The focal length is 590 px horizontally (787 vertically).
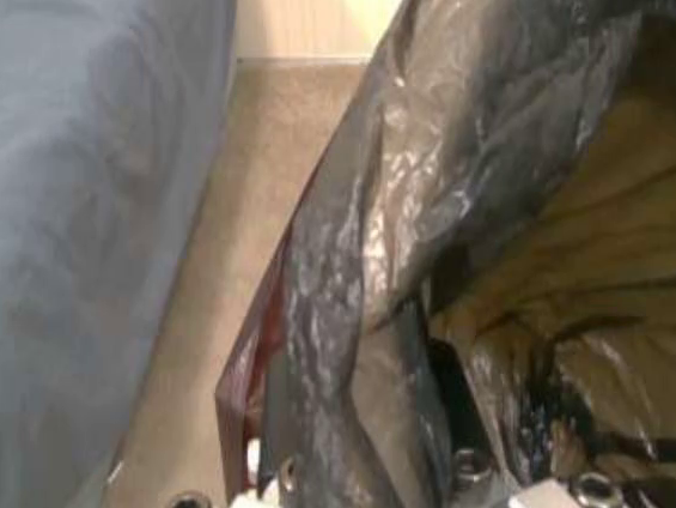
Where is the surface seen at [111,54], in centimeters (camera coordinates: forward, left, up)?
(52.3, 20.4, 13.4)

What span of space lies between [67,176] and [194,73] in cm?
26.9

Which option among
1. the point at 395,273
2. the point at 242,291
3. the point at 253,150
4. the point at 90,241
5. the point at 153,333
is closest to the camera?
the point at 395,273

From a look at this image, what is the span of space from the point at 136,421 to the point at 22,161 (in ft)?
1.029

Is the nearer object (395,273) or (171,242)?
(395,273)

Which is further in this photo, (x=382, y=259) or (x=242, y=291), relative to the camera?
(x=242, y=291)

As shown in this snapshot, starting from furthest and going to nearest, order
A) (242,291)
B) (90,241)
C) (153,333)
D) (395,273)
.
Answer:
(242,291), (153,333), (90,241), (395,273)

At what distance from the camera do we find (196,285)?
78.9cm

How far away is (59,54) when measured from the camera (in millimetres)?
504

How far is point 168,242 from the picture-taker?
60.4cm

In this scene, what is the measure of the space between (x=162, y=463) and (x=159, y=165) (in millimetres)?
246

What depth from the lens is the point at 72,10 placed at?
1.813 feet

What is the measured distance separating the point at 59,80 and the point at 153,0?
0.503 feet

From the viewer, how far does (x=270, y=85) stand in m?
1.078

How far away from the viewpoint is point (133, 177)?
0.525m

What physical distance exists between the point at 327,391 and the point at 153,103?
0.519 metres

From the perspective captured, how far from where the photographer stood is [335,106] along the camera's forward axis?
1031 mm

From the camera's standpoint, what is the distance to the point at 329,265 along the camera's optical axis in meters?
0.109

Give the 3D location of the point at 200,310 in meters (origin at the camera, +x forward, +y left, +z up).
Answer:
(0.761, 0.182, -0.057)

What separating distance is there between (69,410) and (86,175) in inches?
5.47

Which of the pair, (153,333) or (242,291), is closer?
(153,333)

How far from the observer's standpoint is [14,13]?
1.816 ft

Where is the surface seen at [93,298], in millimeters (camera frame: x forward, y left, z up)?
(454, 195, -27)
